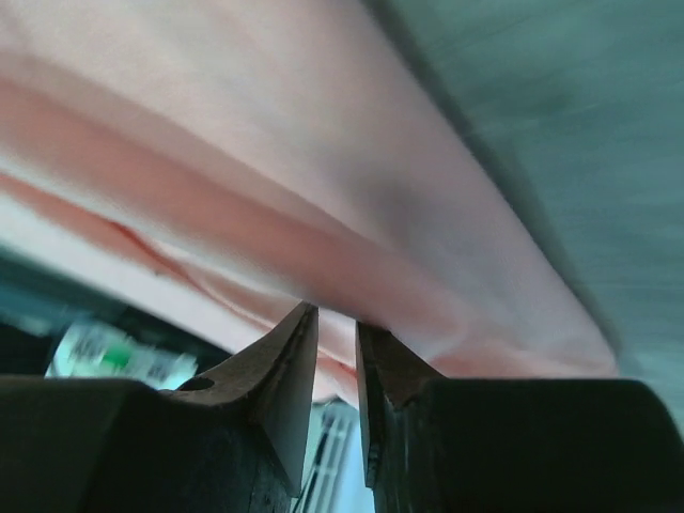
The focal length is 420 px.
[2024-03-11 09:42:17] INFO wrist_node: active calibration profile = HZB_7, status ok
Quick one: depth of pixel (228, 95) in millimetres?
About 87mm.
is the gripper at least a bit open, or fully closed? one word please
open
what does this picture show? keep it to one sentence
a close, blurry view of folded pinkish fabric on a grey-green surface, with two black gripper fingers in front and some unclear dark and pale things at the lower left.
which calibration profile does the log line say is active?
HZB_7
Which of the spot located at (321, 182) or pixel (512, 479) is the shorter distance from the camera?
Pixel (512, 479).
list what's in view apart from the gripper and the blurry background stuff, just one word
cloth
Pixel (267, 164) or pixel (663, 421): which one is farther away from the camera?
Pixel (267, 164).
